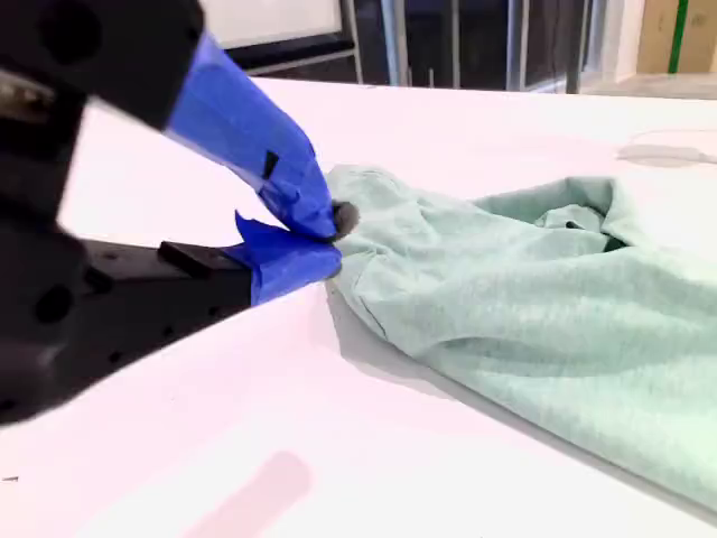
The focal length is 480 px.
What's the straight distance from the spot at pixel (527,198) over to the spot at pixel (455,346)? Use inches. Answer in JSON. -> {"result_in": 7.0}
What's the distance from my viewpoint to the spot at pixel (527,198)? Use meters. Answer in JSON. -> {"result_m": 0.356}
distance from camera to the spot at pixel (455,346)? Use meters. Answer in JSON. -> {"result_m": 0.224}
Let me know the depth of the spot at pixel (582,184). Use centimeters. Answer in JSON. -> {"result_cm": 32.5}
